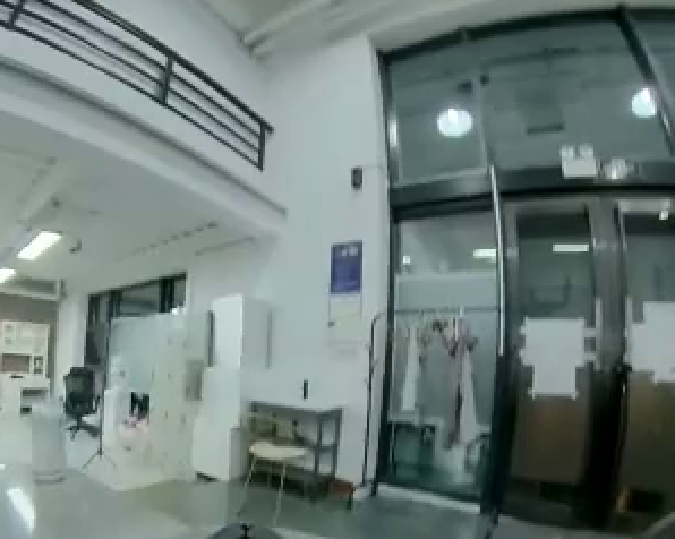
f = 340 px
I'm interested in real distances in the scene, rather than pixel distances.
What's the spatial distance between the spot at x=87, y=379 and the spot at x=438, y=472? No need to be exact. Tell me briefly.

About 4.9 meters.

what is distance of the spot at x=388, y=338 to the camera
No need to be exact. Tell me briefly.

Its depth is about 2.9 meters.

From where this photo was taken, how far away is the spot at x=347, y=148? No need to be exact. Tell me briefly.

I'd say 3.3 meters.

